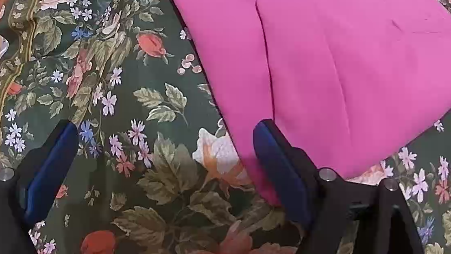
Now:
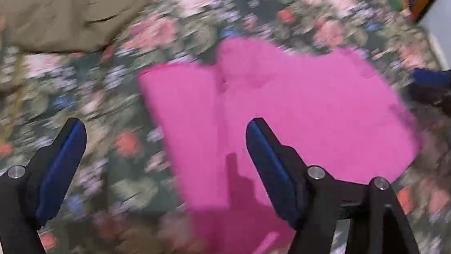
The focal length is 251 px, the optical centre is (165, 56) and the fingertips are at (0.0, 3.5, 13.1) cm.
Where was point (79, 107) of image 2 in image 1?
[97, 33]
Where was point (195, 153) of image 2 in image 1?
[232, 54]
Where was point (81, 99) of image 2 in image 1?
[99, 27]
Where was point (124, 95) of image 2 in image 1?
out of view
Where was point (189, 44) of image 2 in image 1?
out of view
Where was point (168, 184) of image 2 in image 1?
[200, 91]
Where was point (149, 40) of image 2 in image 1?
out of view
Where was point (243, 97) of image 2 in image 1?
out of view
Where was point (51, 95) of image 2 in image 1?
[66, 27]
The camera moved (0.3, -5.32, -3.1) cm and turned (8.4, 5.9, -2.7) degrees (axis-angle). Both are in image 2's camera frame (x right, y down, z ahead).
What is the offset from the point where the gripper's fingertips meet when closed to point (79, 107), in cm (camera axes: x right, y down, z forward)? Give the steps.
Same point in image 1: (97, 33)
Lens distortion: too large to triangulate
Depth by eye ≈ 28.8 cm
Right of the camera ≈ -10.5 cm
Down from the camera ≈ 6.2 cm
From the fingertips = (right, down, depth) - fingertips = (-10.5, 6.2, 28.8) - (0.0, 3.5, 13.1) = (-10.5, 2.7, 15.7) cm
Would the fingertips close on that exact spot? no
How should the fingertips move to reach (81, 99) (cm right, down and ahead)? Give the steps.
Same point in image 1: (99, 27)
Lens distortion: too large to triangulate
Depth by eye ≈ 32.6 cm
Right of the camera ≈ -11.4 cm
Down from the camera ≈ 5.8 cm
From the fingertips = (right, down, depth) - fingertips = (-11.4, 5.8, 32.6) - (0.0, 3.5, 13.1) = (-11.4, 2.3, 19.5) cm
Would the fingertips close on that exact spot? no
